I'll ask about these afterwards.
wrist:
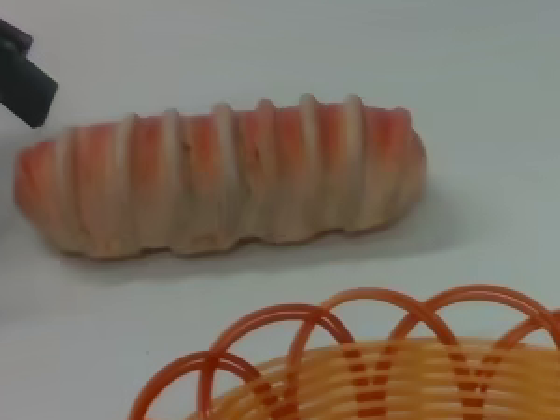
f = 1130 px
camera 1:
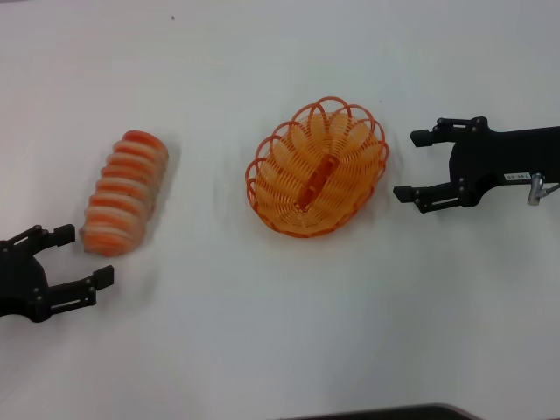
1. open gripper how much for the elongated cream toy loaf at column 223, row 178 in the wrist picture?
5.0cm
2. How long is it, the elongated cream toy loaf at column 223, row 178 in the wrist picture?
14.4cm
